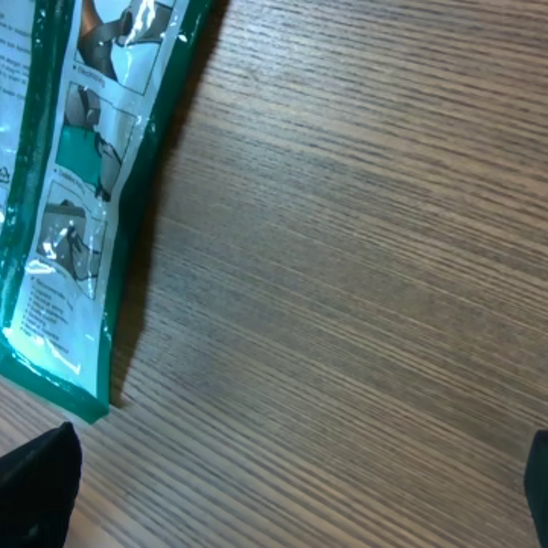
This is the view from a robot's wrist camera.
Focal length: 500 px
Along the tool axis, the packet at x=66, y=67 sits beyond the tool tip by 162 millimetres.
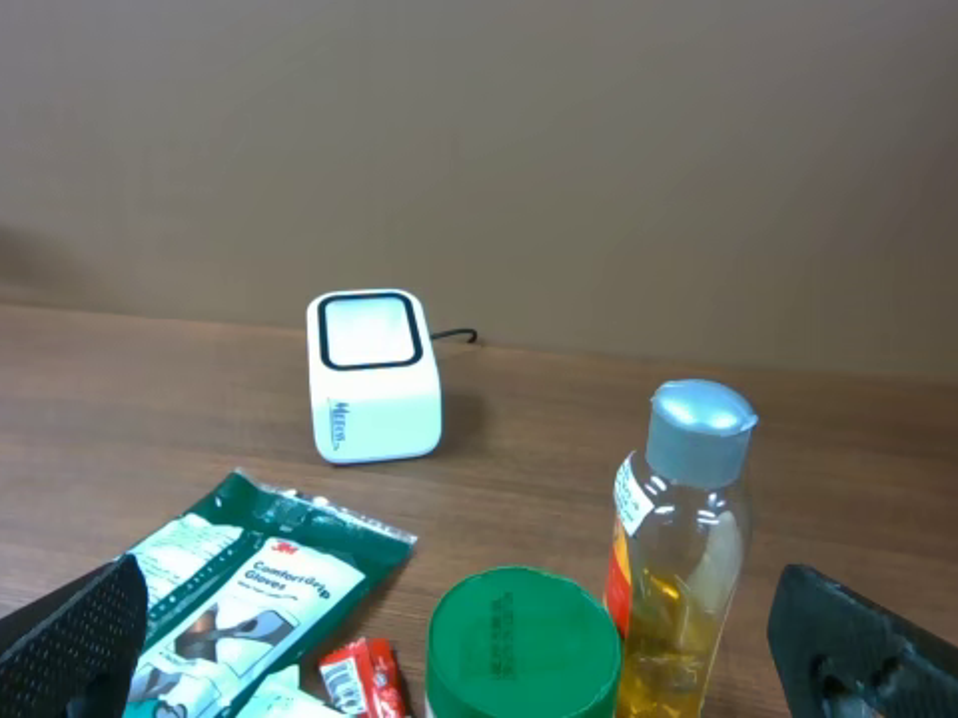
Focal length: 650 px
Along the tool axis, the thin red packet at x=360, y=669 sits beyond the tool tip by 134 millimetres.
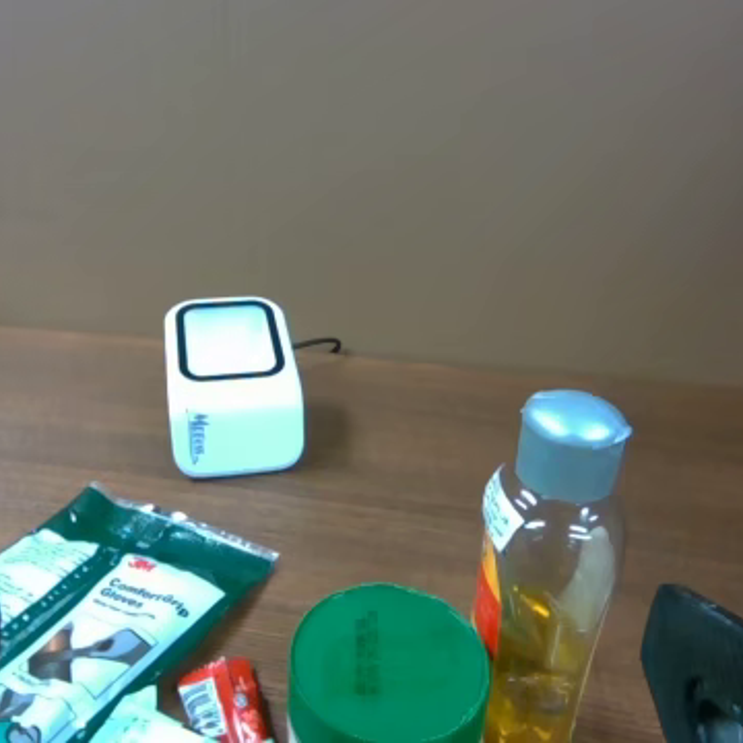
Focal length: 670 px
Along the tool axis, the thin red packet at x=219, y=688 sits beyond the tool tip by 136 millimetres.
